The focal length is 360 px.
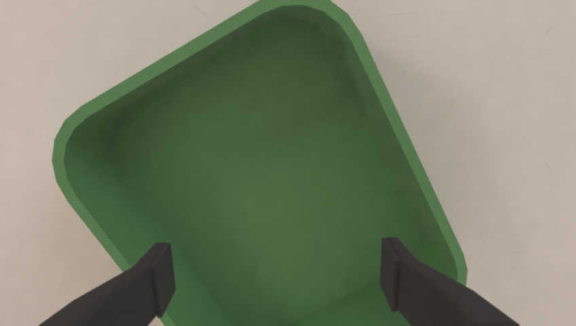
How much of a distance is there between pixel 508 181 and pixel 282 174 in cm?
15.4

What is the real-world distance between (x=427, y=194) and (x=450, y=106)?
75 millimetres

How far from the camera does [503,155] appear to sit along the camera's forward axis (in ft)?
0.791

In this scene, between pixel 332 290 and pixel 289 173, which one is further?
pixel 332 290

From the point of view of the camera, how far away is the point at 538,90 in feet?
0.756

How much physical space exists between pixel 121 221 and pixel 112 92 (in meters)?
0.076

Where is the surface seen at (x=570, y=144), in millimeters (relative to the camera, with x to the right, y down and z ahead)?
(188, -12, 241)

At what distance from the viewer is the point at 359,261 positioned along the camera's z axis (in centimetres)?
25.5

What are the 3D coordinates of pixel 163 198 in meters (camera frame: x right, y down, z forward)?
(-0.081, 0.023, 0.236)

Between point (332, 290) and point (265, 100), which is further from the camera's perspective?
point (332, 290)

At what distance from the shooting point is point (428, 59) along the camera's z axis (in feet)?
0.730

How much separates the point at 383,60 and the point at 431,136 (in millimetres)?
59

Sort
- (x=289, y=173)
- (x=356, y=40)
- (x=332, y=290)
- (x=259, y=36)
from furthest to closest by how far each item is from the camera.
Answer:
1. (x=332, y=290)
2. (x=289, y=173)
3. (x=259, y=36)
4. (x=356, y=40)

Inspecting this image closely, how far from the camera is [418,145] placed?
23.7 cm

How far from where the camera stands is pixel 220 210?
0.788ft

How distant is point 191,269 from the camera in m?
0.250

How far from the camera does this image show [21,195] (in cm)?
23.5

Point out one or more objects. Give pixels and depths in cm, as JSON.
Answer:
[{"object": "bin", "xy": [259, 173], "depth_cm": 23.4}]
